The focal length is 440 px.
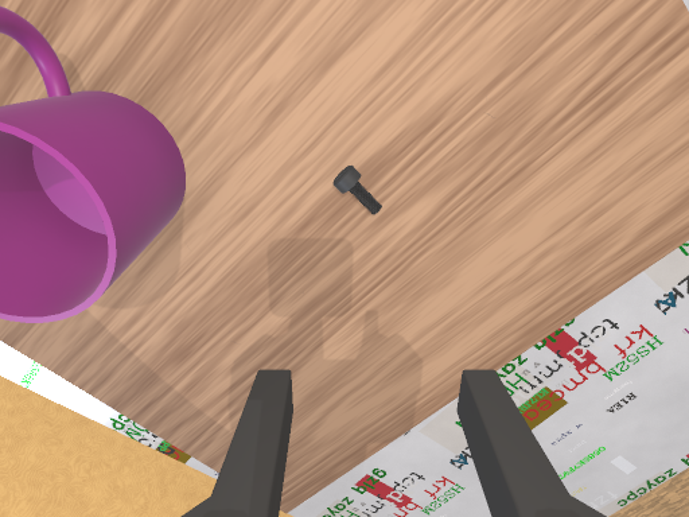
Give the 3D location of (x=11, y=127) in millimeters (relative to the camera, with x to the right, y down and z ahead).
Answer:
(-116, -46, 152)

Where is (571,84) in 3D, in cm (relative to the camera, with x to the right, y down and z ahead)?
(12.2, -9.4, 23.6)

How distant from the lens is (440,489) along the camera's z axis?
382 mm

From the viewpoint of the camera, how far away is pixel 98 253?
0.242 metres

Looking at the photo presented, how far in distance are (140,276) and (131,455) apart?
428 mm

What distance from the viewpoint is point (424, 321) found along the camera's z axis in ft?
0.987

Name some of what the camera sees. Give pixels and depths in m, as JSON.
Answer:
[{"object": "mug", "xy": [54, 203], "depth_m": 0.254}, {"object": "bolt", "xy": [357, 189], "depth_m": 0.248}]

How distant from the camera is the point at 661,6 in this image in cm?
22.0

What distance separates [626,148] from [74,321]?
362 millimetres

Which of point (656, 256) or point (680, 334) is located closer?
point (656, 256)

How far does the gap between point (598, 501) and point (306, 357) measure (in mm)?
306

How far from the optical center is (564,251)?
11.01 inches

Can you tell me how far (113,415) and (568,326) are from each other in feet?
1.127

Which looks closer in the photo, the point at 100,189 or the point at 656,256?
the point at 100,189

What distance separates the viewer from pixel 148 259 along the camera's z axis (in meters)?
0.276

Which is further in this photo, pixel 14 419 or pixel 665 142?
pixel 14 419

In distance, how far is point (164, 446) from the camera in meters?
0.352

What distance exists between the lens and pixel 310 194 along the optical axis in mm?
259
